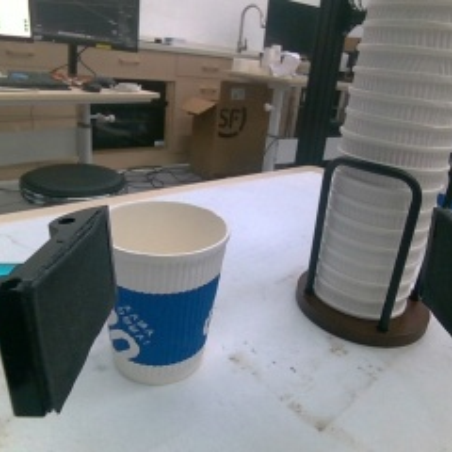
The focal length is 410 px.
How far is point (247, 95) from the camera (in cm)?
269.5
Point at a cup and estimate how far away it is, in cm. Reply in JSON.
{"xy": [168, 234], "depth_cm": 26.5}
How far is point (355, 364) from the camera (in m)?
0.28
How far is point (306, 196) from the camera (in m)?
0.62
